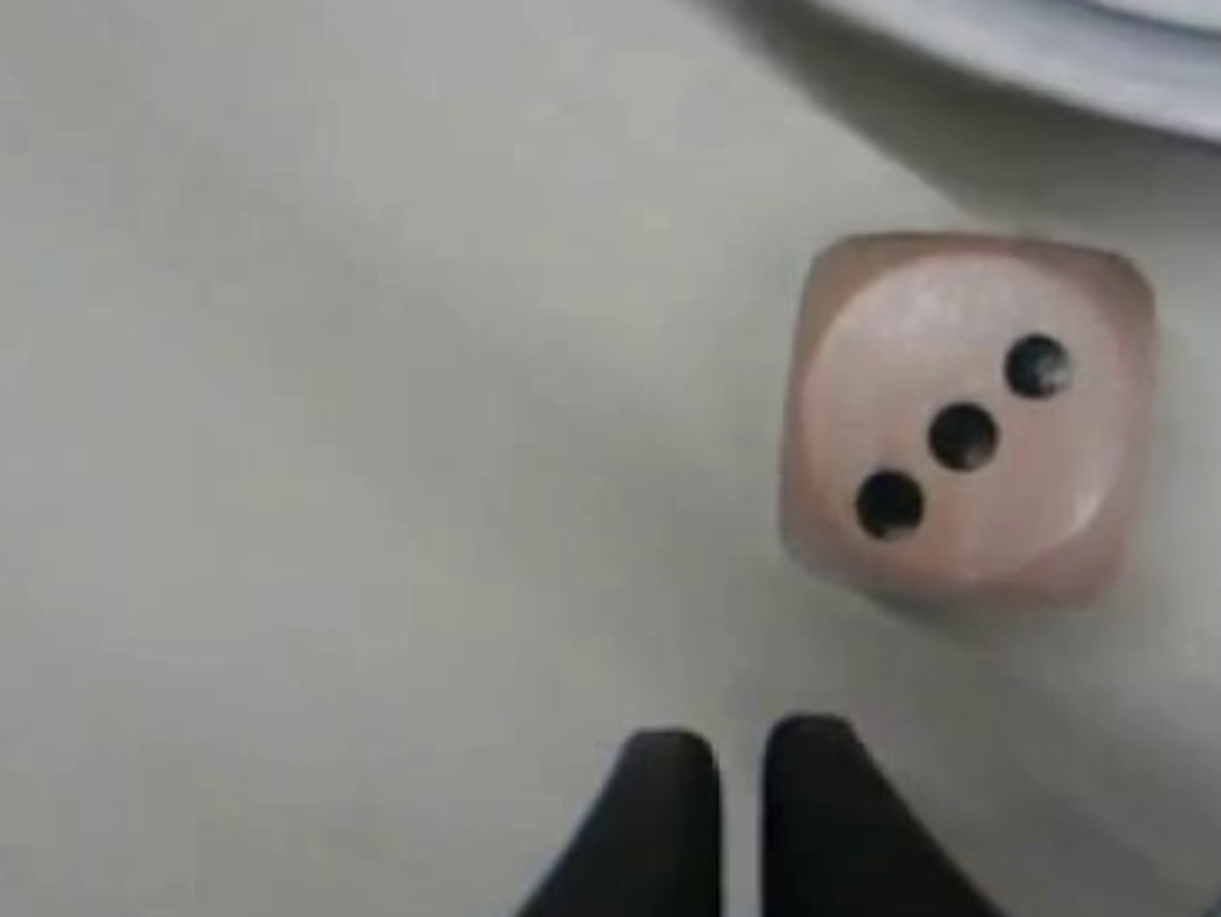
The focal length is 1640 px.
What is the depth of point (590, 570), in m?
0.17
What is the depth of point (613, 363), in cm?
17.1
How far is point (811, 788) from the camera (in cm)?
10.3
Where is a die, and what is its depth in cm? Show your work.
Position in the image: (968, 386)
Opposite edges: (948, 601), (984, 238)
Size in the image = sqrt((984 - 948)**2 + (601 - 238)**2) = 365 px
Physical size ~ 3.0 cm
Depth = focal length * physical size / size in the image = 1640 * 3.0 / 365 = 13.5 cm
